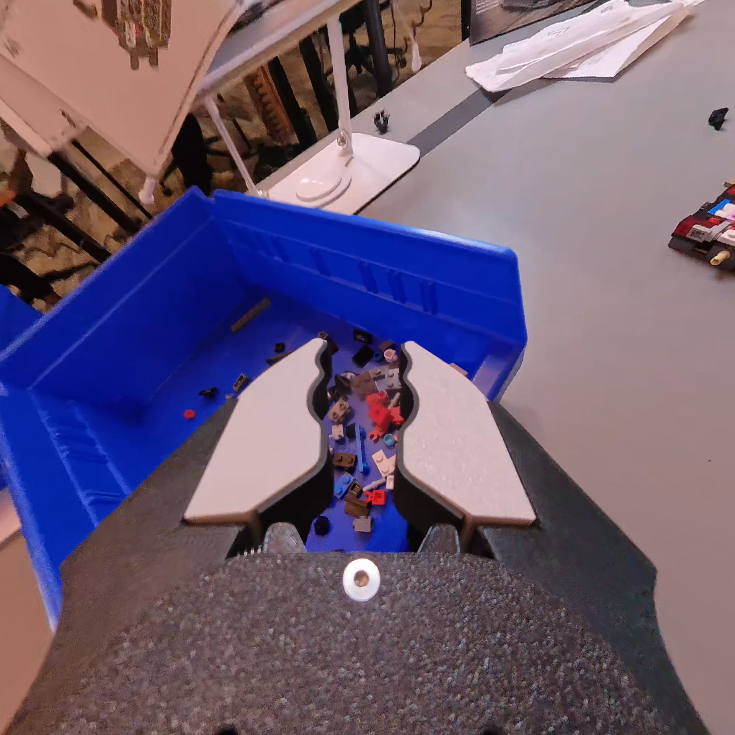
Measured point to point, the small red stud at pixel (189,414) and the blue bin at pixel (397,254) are 22.7 cm apart.
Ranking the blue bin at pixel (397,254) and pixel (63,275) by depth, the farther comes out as pixel (63,275).
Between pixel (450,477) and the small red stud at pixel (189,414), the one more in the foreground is pixel (450,477).
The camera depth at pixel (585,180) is 27.7 cm.
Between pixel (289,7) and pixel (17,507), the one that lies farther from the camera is pixel (289,7).
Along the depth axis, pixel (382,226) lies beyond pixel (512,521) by 10.4 cm.
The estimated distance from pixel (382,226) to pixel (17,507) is 22.2 cm.
